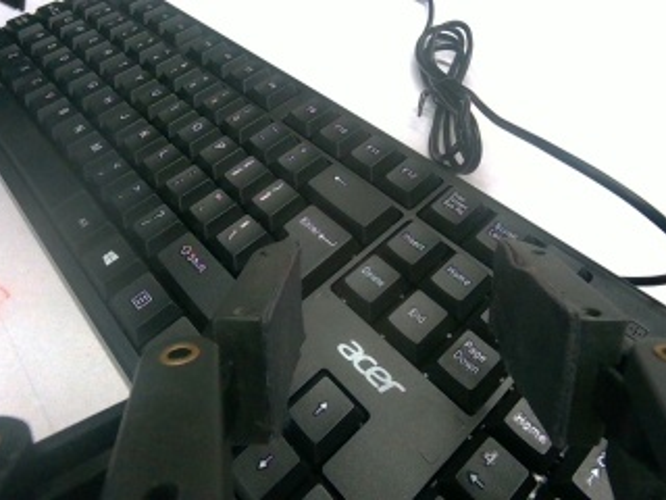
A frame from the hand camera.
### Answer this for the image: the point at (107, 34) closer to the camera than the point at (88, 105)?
no

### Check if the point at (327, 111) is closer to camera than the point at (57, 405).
no

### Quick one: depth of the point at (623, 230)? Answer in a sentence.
The point at (623, 230) sits about 167 mm away.

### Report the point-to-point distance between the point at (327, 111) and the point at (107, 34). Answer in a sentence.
I get 161 mm.

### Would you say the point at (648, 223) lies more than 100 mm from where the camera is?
yes

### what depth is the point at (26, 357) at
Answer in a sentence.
It's roughly 164 mm from the lens.

